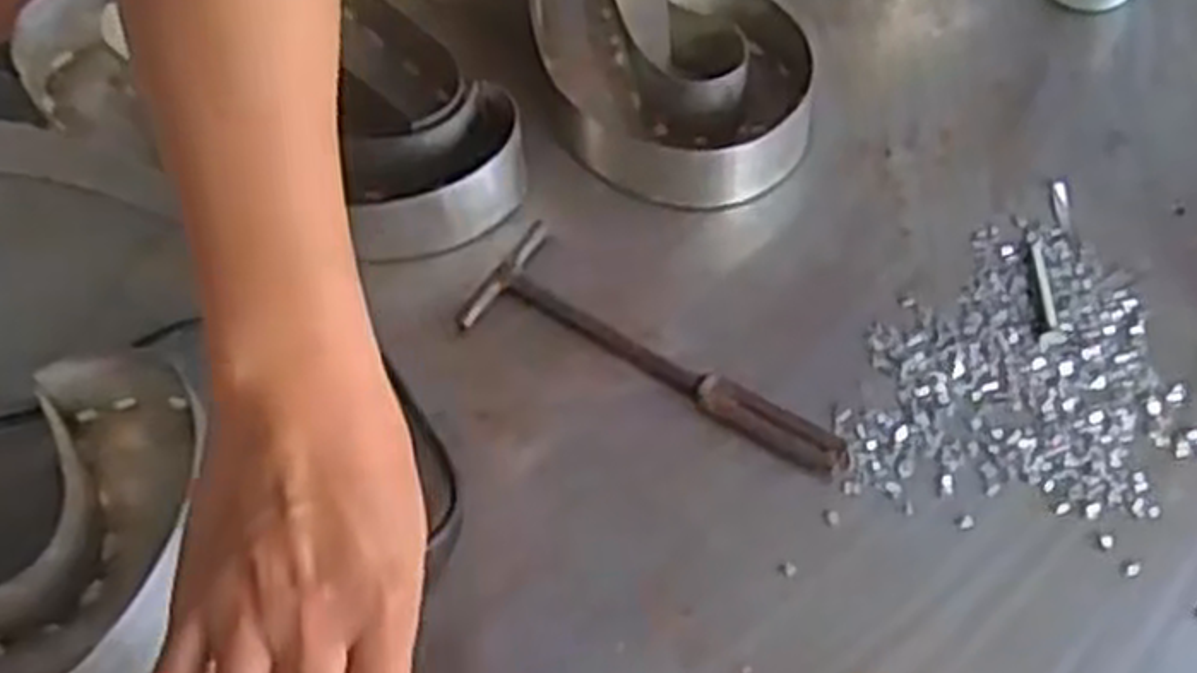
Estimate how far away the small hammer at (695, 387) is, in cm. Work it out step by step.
Opposite edges: (514, 247), (830, 475)
Actual size parallel to the image plane ~ 21.0 cm
Size in the image = sqrt((830 - 514)**2 + (475 - 247)**2) = 390 px
Focal length ~ 1350 px
Distance = focal length * actual size / size in the image = 1350 * 21.0 / 390 = 72.7 cm
